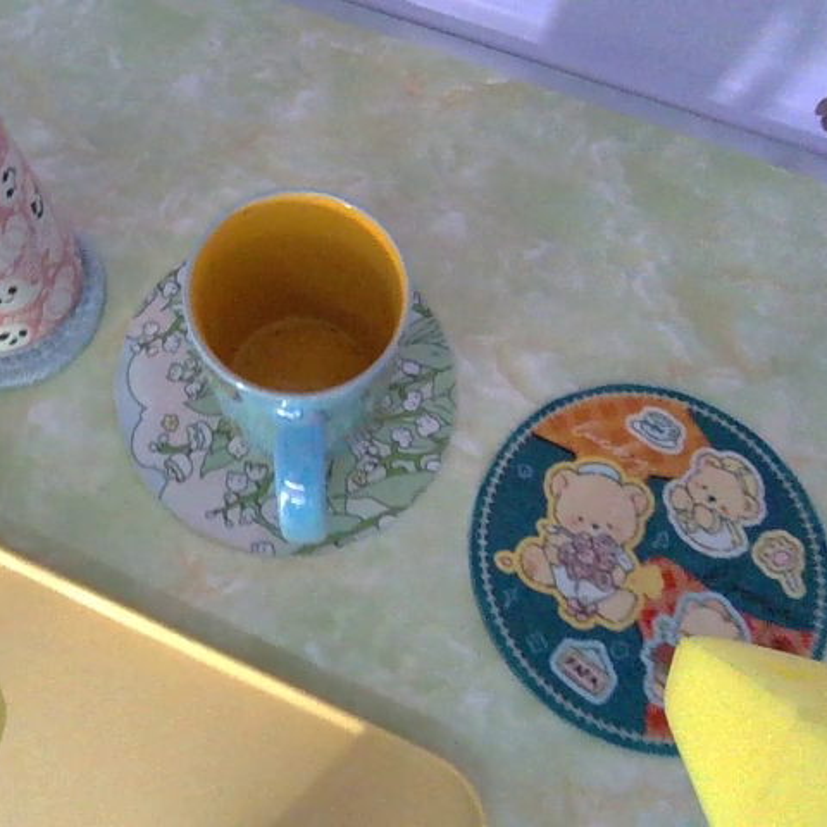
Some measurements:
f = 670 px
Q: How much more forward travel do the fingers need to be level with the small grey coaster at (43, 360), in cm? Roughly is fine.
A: approx. 26cm
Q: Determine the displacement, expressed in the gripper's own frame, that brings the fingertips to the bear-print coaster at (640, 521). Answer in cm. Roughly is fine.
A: right: 16cm, down: 12cm, forward: 22cm
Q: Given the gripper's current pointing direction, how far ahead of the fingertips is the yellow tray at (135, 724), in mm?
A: approx. 150mm
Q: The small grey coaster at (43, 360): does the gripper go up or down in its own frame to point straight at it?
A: down
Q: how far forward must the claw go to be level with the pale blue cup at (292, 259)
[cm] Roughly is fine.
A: approx. 22cm
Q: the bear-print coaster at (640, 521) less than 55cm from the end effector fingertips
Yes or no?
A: yes
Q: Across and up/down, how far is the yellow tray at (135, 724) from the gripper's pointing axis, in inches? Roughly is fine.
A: left: 3in, down: 7in
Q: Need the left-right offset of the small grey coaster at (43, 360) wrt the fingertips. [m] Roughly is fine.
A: left: 0.15m
